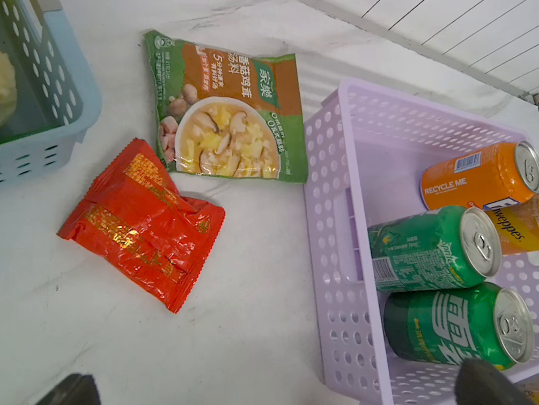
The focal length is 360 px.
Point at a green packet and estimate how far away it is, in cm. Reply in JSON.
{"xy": [229, 108], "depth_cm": 32.9}
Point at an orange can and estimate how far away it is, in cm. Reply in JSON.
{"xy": [494, 178], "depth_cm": 37.2}
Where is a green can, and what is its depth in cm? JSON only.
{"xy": [437, 250], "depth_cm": 29.1}
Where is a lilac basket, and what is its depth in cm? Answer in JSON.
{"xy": [379, 133], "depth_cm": 41.4}
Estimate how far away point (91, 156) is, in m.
0.271
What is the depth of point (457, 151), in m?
0.481
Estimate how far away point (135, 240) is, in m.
0.251
